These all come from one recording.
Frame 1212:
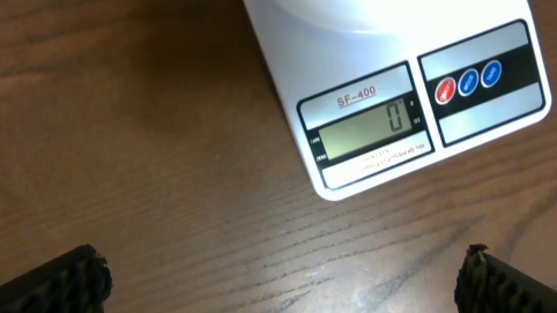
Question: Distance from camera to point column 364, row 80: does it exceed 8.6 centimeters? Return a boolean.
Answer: True

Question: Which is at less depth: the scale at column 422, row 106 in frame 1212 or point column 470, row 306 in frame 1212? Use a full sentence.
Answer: Looking at the scale at column 422, row 106 in frame 1212 and point column 470, row 306 in frame 1212, the camera sits closer to point column 470, row 306 in frame 1212.

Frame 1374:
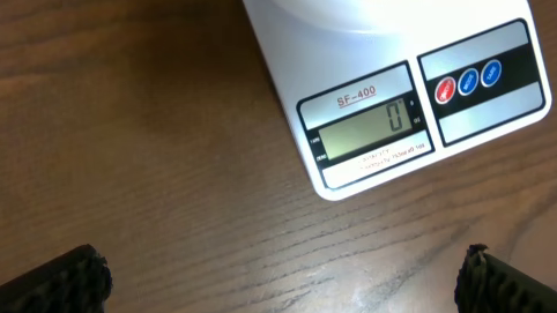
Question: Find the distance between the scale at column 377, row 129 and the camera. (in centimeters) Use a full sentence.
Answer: The estimated depth of the scale at column 377, row 129 from the camera is 21.1 centimeters.

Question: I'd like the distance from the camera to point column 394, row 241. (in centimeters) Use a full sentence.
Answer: The distance between the lens and point column 394, row 241 is 23.4 centimeters.

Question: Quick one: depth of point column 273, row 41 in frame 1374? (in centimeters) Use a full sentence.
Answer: In camera coordinates, point column 273, row 41 in frame 1374 has a depth of 20.1 centimeters.

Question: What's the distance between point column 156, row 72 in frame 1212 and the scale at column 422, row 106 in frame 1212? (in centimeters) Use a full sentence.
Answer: A string stretched from point column 156, row 72 in frame 1212 to the scale at column 422, row 106 in frame 1212 would measure 15.6 centimeters.

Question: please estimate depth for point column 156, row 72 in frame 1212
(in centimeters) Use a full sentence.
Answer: The distance between the camera and point column 156, row 72 in frame 1212 comes out to 22.3 centimeters.

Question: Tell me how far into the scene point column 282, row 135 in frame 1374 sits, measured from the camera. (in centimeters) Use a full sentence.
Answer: As far as I can tell, point column 282, row 135 in frame 1374 is 22.8 centimeters from the camera.

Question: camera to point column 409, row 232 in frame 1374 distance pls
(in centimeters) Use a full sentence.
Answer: The distance between the lens and point column 409, row 232 in frame 1374 is 23.4 centimeters.

